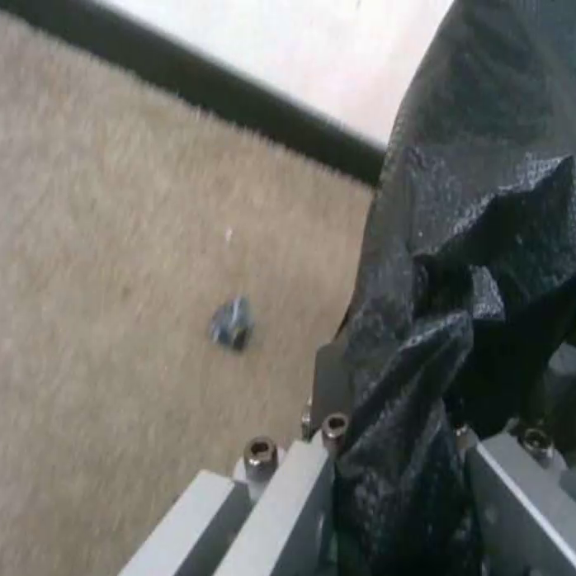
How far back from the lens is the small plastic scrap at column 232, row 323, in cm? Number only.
39.5
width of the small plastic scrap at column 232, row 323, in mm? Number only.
37
